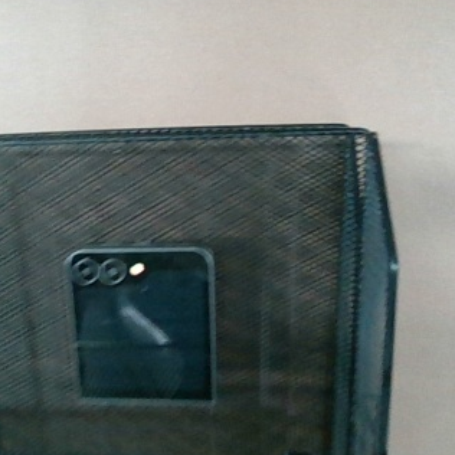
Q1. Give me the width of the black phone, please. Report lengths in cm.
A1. 6.9 cm.

